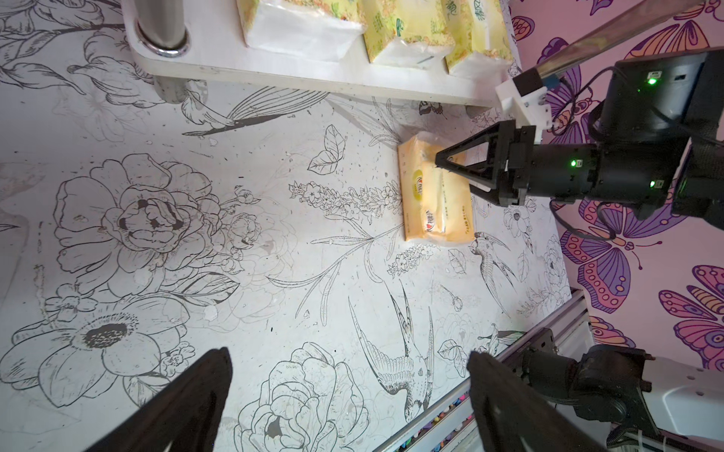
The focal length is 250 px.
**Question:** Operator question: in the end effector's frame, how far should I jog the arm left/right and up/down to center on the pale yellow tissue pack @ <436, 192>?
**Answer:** 0.11 m right; 0.03 m down.

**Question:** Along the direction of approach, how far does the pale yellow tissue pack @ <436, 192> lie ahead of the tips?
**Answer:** 0.25 m.

